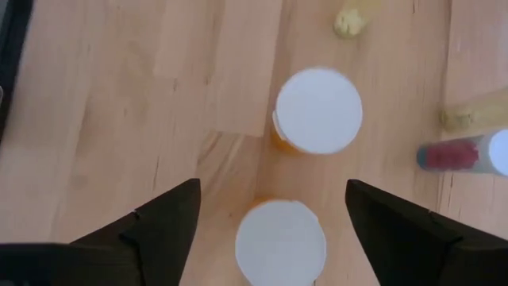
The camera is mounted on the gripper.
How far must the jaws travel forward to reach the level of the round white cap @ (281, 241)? 0.9 cm
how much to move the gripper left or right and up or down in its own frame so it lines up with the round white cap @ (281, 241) right 0.4 cm and down 3.5 cm
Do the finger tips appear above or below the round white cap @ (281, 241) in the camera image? above
